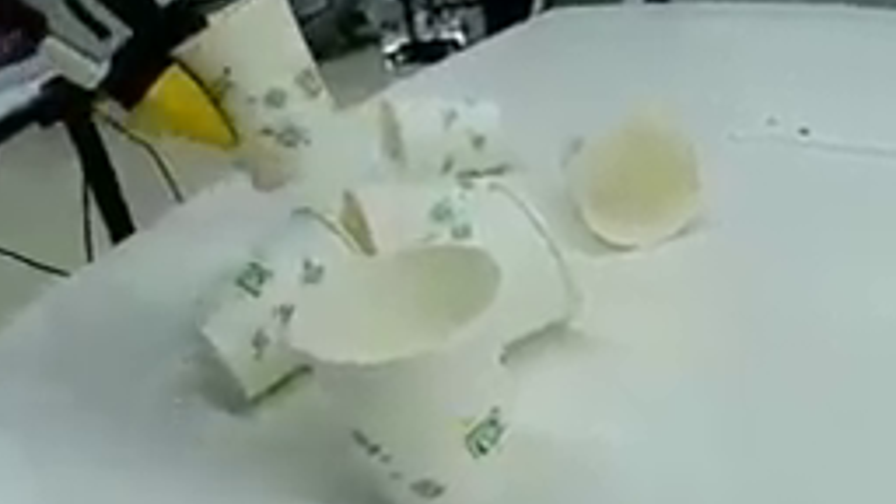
Query: Planning a pinch grasp on the white paper cup at (631,180): how wide is it, in cm?
Result: 7.3 centimeters
Query: How far from the camera would you say the white paper cup at (631,180) is, in cm?
Result: 40.8 centimeters
